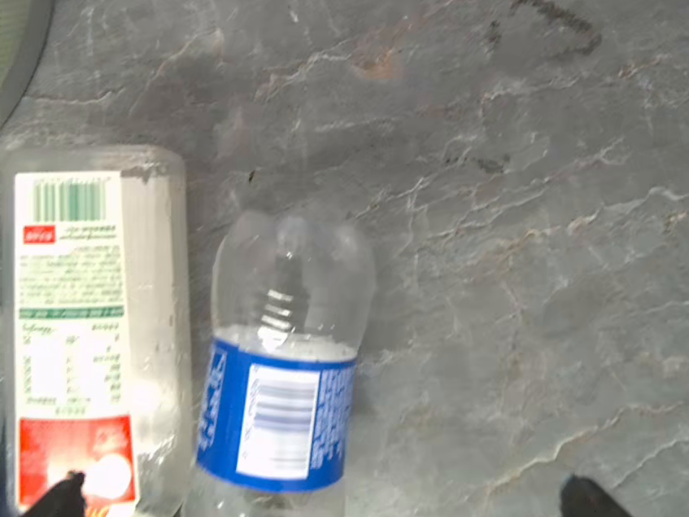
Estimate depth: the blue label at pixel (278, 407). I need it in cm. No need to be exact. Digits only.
19
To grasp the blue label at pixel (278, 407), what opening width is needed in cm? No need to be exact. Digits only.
5
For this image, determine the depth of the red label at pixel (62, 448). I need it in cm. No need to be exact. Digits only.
19
